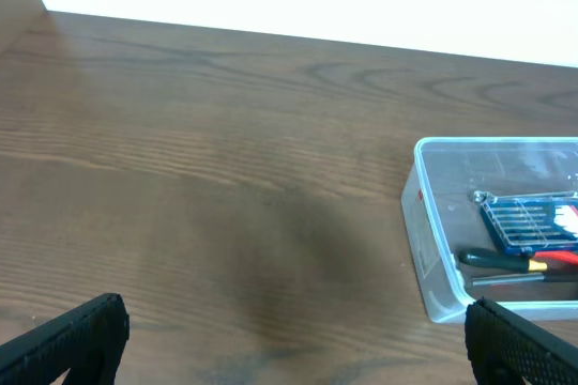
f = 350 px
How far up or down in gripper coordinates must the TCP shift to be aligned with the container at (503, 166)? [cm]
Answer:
9cm down
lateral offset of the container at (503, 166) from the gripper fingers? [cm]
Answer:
26cm to the right
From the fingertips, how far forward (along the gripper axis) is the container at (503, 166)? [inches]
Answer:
Roughly 13in
